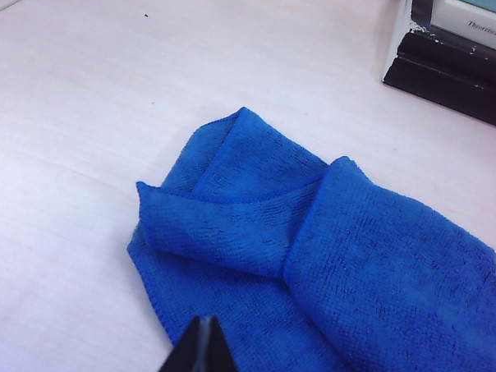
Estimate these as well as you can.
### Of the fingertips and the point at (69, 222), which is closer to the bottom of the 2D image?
The fingertips.

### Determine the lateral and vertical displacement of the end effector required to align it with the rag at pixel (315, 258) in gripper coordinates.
0.045 m right / 0.047 m down.

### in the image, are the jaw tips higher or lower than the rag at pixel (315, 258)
Lower.

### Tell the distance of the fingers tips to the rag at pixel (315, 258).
~0.097 m.

